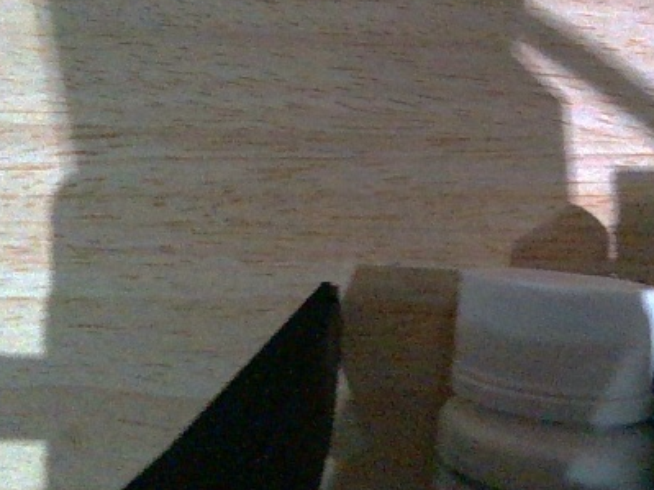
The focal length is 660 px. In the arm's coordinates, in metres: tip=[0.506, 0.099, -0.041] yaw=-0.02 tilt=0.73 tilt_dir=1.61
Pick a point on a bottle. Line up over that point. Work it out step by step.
Bottle: at (549, 394)
Spot straight below the gripper: (477, 311)
Gap right in the image ≈ 0.008 m
Gap up in the image ≈ -0.010 m
Image right, in the arm's axes = (cos(yaw), sin(yaw)) = (cos(-0.02), sin(-0.02)) = (1.000, -0.020)
Image up, in the arm's axes = (-sin(yaw), cos(yaw)) = (0.020, 1.000)
Move = gap right * image right + gap up * image up = 0.008 * (1.000, -0.020) + (-0.010) * (0.020, 1.000) = (0.008, -0.010) m
New position = tip + move = (0.506, 0.099) + (0.008, -0.010) = (0.514, 0.089) m
Distance to move = sqrt(0.008^2 + (-0.010)^2) = 0.013 m
Lined up to begin with (within 0.02 m)? 0.013 < 0.02, so yes
